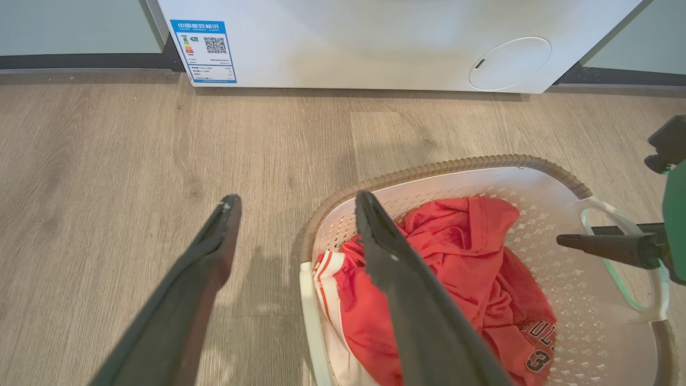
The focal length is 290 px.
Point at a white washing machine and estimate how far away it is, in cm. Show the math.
Location: (373, 25)
Opposite edges: (158, 27), (615, 27)
Apparent size = 615 - 158 = 457 px
True size ≈ 60.5 cm
Distance from the camera = focal length × true size / apparent size = 290 × 60.5 / 457 = 38.4 cm
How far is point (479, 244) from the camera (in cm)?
29.9
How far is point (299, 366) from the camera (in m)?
0.322
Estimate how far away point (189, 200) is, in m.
0.403
